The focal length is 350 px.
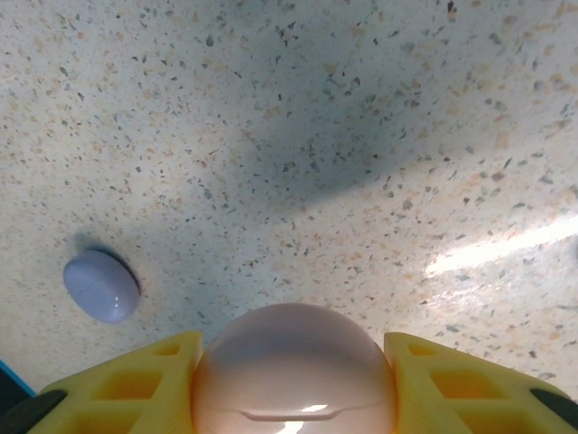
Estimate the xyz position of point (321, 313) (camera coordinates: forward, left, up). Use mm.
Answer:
(80, -7, -21)

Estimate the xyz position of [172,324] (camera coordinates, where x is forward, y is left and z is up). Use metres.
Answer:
(0.228, 0.077, -0.067)

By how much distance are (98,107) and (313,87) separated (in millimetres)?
104

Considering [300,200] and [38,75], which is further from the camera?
[38,75]

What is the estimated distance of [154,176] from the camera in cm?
16.7

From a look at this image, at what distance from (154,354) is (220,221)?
9.1cm

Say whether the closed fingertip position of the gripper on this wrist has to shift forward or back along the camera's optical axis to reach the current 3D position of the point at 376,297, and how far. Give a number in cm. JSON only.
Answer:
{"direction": "forward", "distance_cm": 5.7}

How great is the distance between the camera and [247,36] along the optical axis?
11.7 cm

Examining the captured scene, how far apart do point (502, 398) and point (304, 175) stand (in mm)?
93

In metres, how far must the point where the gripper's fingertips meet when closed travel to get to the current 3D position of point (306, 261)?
0.066

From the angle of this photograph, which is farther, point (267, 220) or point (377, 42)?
point (267, 220)

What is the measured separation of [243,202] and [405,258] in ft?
0.232

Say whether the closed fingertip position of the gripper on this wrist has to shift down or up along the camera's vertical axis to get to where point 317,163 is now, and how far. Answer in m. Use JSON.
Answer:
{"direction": "up", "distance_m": 0.056}

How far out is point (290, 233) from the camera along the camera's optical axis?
0.152 meters

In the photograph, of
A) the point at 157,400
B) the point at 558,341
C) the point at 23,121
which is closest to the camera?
the point at 157,400

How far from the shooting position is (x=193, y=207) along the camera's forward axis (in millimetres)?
167

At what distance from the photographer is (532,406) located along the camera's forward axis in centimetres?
5.8

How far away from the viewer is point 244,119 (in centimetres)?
13.3

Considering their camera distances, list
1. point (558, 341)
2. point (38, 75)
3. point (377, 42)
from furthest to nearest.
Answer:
point (38, 75), point (558, 341), point (377, 42)

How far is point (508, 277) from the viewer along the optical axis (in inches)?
4.85

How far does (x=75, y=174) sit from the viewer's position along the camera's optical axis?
19.0cm

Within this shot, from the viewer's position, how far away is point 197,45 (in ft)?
0.412

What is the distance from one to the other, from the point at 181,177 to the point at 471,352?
0.477ft

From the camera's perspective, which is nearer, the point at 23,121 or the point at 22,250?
the point at 23,121

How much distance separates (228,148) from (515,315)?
0.126 metres

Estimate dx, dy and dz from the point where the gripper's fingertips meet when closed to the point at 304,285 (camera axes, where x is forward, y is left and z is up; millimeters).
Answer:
(71, -5, 5)

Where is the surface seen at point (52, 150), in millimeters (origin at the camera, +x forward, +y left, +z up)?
(188, 127, 38)
